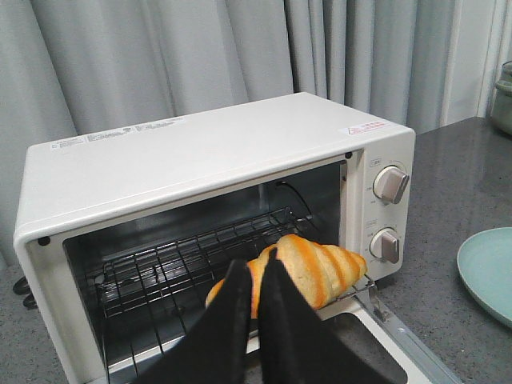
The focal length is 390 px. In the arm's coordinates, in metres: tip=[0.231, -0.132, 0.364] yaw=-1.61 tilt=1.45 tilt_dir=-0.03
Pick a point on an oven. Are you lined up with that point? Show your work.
Oven: at (138, 215)
Where the gripper would land if lowered vertically: below the picture
Error right in the picture: about -0.092 m
Error up in the picture: about 0.166 m
Picture right, in the arm's axes = (cos(yaw), sin(yaw)) = (cos(-1.61), sin(-1.61)) = (-0.039, -0.999)
Picture up, in the arm's axes = (-sin(yaw), cos(yaw)) = (0.999, -0.039)
Move = error right * picture right + error up * picture up = -0.092 * (-0.039, -0.999) + 0.166 * (0.999, -0.039) = (0.169, 0.085) m
New position = tip + move = (0.231, -0.132) + (0.169, 0.085) = (0.400, -0.047) m
Distance to move = sqrt(0.169^2 + 0.085^2) = 0.189 m
Lined up (within 0.02 m)? 0.189 >= 0.02, so no
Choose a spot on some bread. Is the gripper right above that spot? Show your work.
Bread: at (322, 271)
Where the gripper would land if lowered vertically: below the picture
Error right in the picture: about 0.051 m
Error up in the picture: about 0.175 m
Picture right, in the arm's axes = (cos(yaw), sin(yaw)) = (cos(-1.61), sin(-1.61)) = (-0.039, -0.999)
Picture up, in the arm's axes = (-sin(yaw), cos(yaw)) = (0.999, -0.039)
Move = error right * picture right + error up * picture up = 0.051 * (-0.039, -0.999) + 0.175 * (0.999, -0.039) = (0.173, -0.058) m
New position = tip + move = (0.231, -0.132) + (0.173, -0.058) = (0.404, -0.190) m
Distance to move = sqrt(0.173^2 + (-0.058)^2) = 0.182 m
Lined up (within 0.02 m)? 0.182 >= 0.02, so no
